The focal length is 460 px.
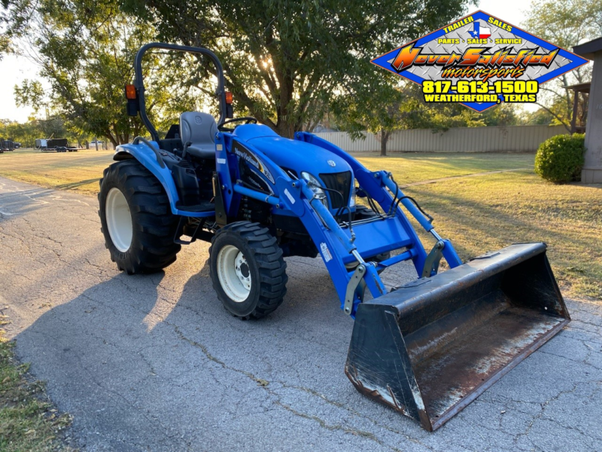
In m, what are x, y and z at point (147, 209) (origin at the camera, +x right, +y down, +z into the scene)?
(-1.57, -0.17, 4.73)

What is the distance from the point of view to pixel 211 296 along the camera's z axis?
4602 millimetres

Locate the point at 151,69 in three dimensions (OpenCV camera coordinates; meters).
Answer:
(-4.20, -4.39, 12.91)

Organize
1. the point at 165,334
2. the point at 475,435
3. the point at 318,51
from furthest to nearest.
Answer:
the point at 318,51
the point at 165,334
the point at 475,435

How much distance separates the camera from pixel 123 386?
2994 millimetres

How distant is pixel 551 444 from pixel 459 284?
102 centimetres

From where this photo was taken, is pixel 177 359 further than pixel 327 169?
No

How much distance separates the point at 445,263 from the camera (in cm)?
543

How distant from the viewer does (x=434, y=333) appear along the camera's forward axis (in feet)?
10.4

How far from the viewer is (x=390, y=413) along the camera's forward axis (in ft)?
8.69

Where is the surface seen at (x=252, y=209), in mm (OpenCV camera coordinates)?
(-463, -154, 4387)

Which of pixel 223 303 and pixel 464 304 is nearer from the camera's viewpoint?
pixel 464 304

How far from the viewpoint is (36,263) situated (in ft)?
19.0

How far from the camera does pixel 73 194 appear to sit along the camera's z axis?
39.8ft

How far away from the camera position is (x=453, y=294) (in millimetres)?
3025

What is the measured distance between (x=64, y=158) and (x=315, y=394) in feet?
120

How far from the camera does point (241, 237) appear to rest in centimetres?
373

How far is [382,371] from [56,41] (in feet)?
46.0

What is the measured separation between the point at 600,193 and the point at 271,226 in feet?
26.4

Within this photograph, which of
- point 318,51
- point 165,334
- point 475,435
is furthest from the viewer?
point 318,51

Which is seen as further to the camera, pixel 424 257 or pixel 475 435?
pixel 424 257

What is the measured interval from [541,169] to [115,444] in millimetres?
12016

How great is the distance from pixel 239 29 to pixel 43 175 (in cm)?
1372
